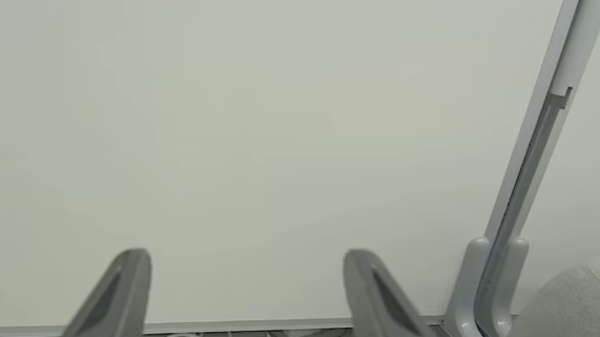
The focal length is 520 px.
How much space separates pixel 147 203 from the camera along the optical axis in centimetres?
70.6

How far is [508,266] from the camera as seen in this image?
0.919m

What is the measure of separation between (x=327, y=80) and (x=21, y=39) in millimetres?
384

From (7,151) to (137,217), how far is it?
0.185 metres

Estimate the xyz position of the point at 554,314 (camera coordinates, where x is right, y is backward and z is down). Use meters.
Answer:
(0.301, -0.609, 0.174)

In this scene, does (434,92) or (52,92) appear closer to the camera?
(52,92)

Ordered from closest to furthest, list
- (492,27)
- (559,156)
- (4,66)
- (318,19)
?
1. (4,66)
2. (318,19)
3. (492,27)
4. (559,156)

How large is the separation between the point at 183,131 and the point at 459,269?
536 mm

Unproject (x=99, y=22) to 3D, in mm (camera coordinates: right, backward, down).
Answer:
(-239, -617, -174)

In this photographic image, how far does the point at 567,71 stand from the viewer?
820 mm

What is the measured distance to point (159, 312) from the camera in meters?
0.768

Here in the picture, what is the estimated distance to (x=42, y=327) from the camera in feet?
2.377

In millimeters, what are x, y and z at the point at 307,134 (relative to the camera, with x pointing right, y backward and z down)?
(10, -737, -46)

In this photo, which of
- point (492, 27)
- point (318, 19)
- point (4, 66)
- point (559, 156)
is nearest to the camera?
point (4, 66)

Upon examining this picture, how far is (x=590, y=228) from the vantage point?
37.38 inches

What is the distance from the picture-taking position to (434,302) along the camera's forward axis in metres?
0.915

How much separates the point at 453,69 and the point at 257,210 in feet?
1.129

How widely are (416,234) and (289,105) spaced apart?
0.314 m

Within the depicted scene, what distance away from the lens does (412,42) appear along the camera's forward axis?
2.406ft

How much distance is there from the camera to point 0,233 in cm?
66.3

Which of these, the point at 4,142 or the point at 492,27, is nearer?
the point at 4,142

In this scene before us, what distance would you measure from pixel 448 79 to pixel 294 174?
0.257 m

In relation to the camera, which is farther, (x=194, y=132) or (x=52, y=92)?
(x=194, y=132)
